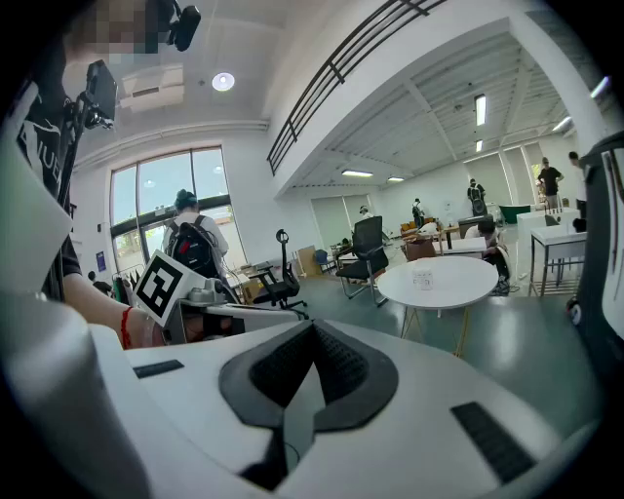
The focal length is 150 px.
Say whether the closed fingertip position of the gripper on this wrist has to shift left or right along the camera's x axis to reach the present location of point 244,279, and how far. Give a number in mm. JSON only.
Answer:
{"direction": "left", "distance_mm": 670}

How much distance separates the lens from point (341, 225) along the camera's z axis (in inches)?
216.02

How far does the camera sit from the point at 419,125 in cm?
212.9

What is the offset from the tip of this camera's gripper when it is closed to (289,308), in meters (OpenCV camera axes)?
(-0.319, 0.769, 1.754)

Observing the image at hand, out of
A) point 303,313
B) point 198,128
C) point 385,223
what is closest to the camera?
point 303,313

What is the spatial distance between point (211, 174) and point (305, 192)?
2.967 metres

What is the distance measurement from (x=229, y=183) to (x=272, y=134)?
192.5 cm

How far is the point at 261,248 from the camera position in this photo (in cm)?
391.8

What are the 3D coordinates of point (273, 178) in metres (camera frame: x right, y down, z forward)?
(-1.134, -1.921, 3.875)

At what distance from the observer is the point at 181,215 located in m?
0.893

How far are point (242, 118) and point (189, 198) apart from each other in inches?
157.87

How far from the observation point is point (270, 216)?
4.099m

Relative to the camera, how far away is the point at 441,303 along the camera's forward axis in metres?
0.334

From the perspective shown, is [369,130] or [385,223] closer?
[369,130]

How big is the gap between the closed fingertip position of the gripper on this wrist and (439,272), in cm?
69.9

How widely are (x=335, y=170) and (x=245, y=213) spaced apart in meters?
2.822

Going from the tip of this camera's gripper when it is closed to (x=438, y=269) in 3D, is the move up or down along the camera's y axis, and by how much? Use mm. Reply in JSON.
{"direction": "down", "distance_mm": 52}

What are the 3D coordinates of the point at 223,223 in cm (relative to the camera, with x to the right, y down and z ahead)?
(-244.5, -62.8, 362.9)

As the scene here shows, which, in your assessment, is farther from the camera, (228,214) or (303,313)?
(228,214)

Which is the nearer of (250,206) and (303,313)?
(303,313)

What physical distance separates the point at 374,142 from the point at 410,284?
3.504m

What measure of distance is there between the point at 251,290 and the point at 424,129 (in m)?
5.201

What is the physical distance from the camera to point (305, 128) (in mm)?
2273

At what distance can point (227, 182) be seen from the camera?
3564 millimetres

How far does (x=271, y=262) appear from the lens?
11.946 feet

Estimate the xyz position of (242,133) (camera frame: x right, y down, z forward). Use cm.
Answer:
(-224.9, -359.1, 369.9)

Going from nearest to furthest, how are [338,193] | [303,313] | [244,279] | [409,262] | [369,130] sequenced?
[409,262]
[244,279]
[303,313]
[369,130]
[338,193]
